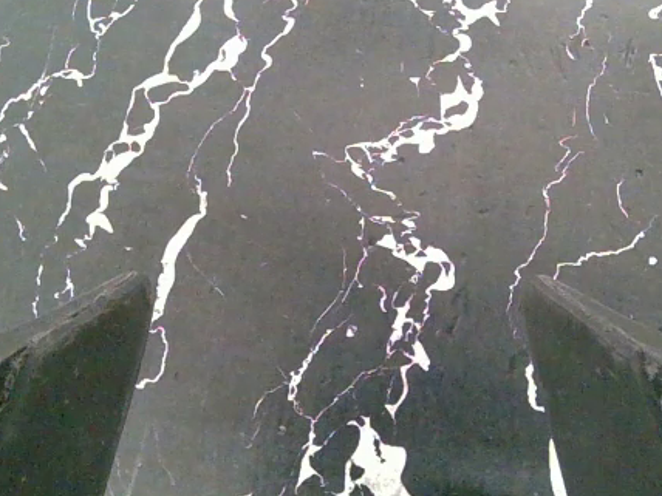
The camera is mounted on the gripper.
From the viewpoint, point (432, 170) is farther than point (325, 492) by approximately 41 mm.
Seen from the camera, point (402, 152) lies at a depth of 237 mm.
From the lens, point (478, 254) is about 215 mm away.
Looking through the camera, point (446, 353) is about 202 mm away.
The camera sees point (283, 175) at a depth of 240 mm.
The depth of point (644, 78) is 235 mm.
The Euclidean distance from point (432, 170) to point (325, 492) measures 120 mm.
